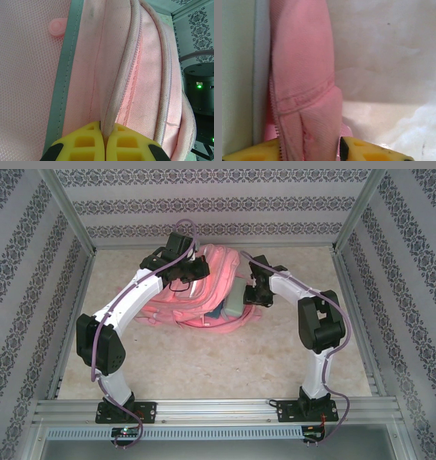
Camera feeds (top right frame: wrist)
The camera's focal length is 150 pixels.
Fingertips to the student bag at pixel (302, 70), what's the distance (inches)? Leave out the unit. 1.9
